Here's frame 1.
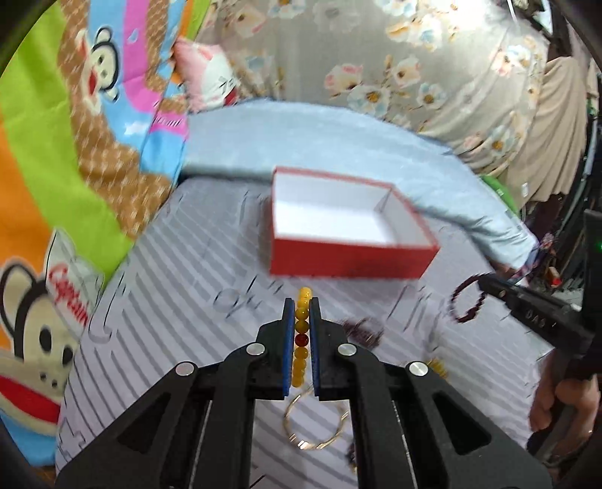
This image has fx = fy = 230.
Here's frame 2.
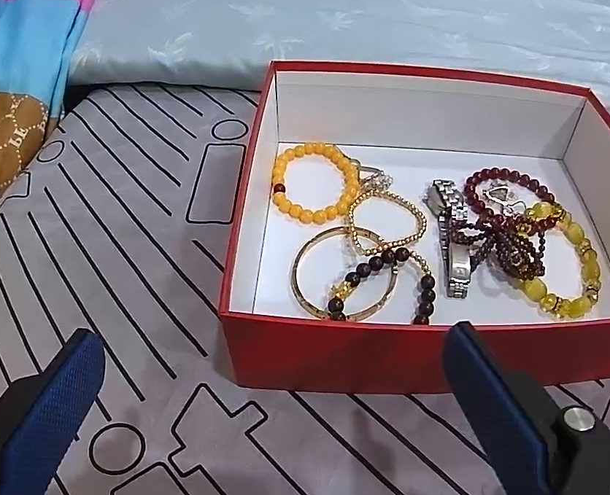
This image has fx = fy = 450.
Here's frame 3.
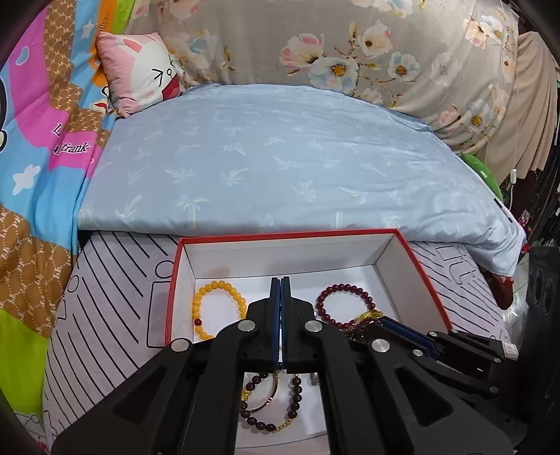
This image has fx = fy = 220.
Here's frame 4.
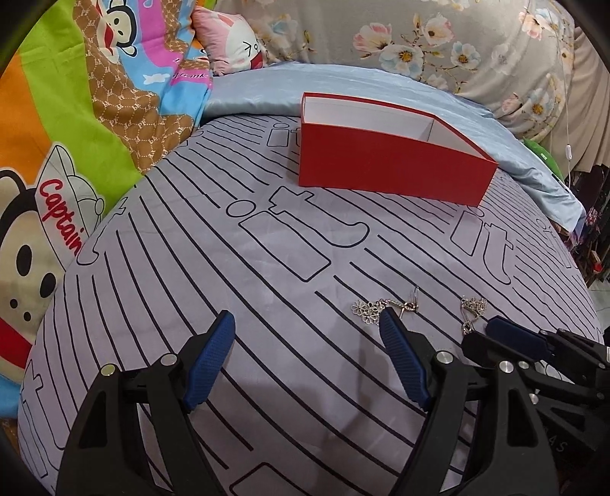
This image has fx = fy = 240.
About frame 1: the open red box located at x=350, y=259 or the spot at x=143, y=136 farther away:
spot at x=143, y=136
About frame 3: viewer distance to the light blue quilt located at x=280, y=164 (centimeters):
34.0
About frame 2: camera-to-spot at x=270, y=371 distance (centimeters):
18.0
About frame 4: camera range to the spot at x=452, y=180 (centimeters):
21.1
